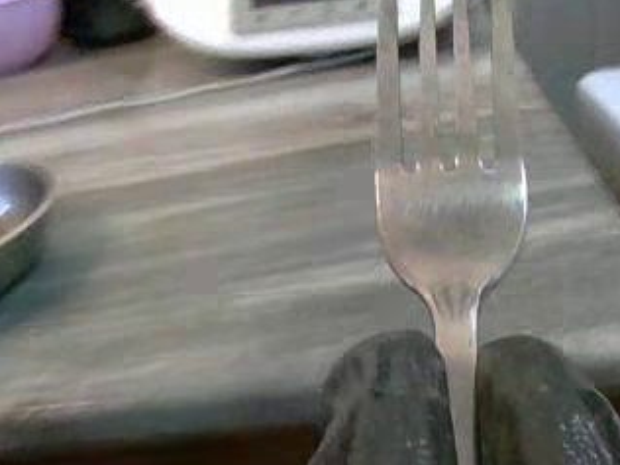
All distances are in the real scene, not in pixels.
Report the point-to-point distance between the point at (20,0) and the point at (112,261). Answer: Roughly 0.454m.
Say which is more distant from the camera: the point at (130,101) or the point at (312,332). Answer: The point at (130,101).
Which is farther away in this picture, the point at (26,411) or the point at (112,261)? Answer: The point at (112,261).
Estimate how far from the lens the point at (418,399) is. Answer: Roughly 0.076m.
How much distance separates the camera from the point at (20,0)? Answer: Roughly 0.733m.
